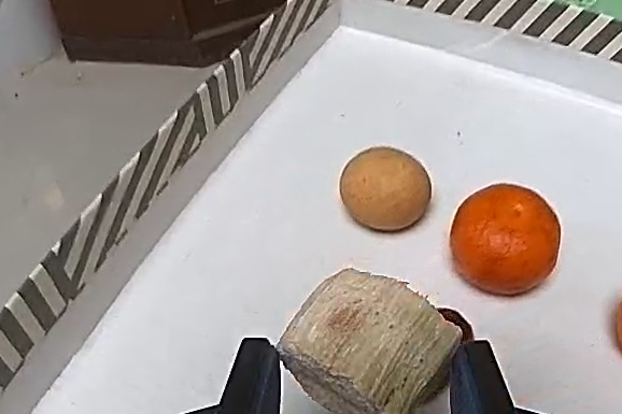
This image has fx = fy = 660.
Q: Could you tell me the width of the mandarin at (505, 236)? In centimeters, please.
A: 3.2 centimeters.
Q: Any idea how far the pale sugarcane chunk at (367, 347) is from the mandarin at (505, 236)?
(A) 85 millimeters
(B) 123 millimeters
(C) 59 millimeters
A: (A)
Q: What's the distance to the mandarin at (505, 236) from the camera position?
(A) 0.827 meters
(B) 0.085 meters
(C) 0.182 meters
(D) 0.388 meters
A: (C)
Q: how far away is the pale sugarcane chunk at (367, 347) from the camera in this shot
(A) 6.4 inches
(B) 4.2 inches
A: (B)
